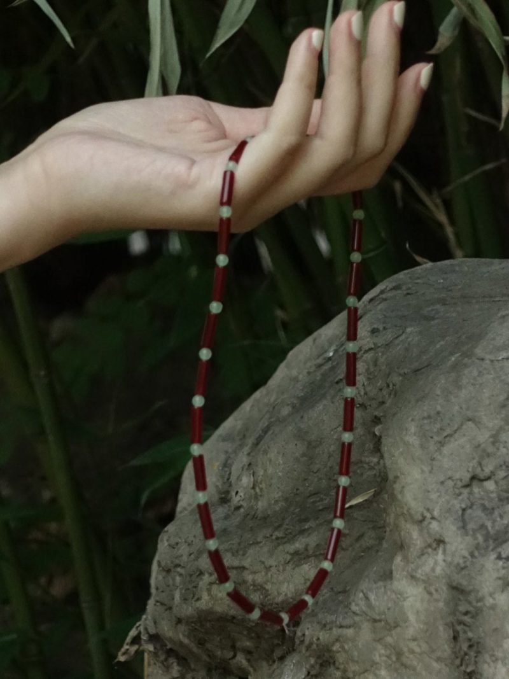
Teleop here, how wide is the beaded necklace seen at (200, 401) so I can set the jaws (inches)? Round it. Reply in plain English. The width across the beaded necklace seen at (200, 401) works out to 3 inches.
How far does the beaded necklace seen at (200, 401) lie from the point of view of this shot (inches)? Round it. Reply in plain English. The estimated depth of the beaded necklace seen at (200, 401) from the camera is 27 inches.
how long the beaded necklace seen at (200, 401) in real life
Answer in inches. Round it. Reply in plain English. At full length, the beaded necklace seen at (200, 401) measures close to 9 inches.
